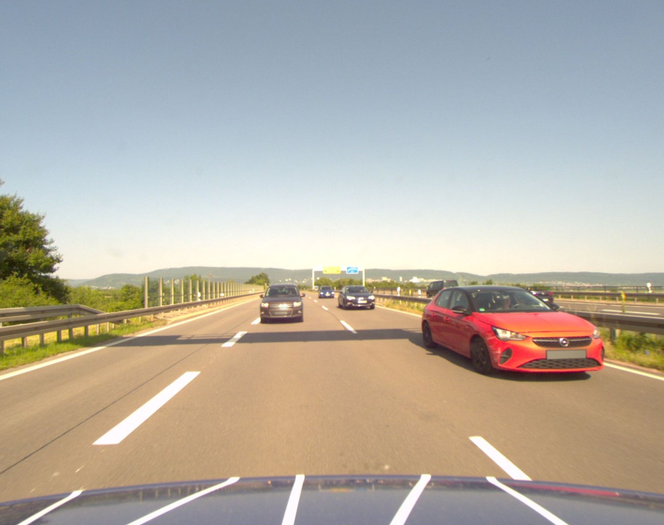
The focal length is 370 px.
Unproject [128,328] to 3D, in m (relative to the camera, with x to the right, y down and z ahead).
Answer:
(-7.99, 2.59, 13.69)

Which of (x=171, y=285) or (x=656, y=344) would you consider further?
(x=171, y=285)

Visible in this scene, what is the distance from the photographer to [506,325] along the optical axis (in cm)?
759

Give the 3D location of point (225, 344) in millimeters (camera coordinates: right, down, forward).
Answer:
(-3158, 2412, 10493)

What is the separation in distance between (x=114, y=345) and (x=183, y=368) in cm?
491

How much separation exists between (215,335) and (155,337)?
2163 mm

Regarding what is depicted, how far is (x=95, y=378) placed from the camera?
6.66m

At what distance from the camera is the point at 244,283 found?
54.0 m

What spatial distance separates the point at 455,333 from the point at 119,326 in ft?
40.2

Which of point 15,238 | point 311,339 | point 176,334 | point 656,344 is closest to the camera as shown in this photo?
point 656,344

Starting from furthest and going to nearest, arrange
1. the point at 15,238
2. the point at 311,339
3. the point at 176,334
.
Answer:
the point at 15,238 > the point at 176,334 > the point at 311,339

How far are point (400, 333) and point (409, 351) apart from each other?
1796mm

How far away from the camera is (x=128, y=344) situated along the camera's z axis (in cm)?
1088

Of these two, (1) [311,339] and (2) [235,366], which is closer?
(2) [235,366]

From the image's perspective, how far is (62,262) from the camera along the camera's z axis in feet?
71.5

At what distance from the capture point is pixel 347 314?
19.5 meters

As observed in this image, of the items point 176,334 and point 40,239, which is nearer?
point 176,334

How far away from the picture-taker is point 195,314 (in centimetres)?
2144

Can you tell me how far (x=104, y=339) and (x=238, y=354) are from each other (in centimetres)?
562

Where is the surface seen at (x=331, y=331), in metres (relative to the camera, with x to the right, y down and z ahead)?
(-0.10, 2.41, 12.68)

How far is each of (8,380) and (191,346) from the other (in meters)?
4.28

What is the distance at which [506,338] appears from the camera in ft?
24.5

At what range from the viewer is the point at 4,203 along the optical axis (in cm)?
1944
